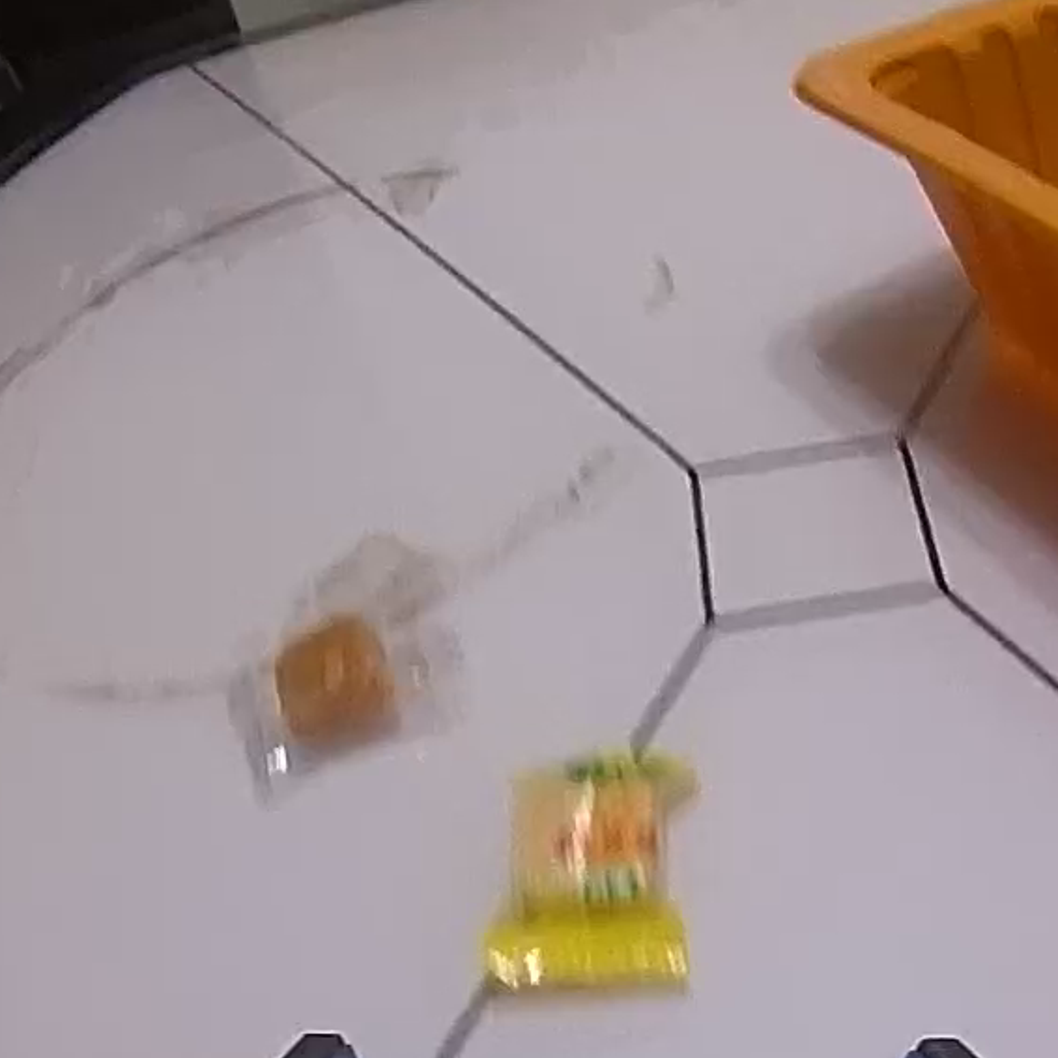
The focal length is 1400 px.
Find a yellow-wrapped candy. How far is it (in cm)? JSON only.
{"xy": [584, 918], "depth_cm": 22.1}
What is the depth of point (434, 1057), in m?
0.222
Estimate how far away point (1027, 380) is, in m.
0.294
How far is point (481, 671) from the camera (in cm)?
27.3
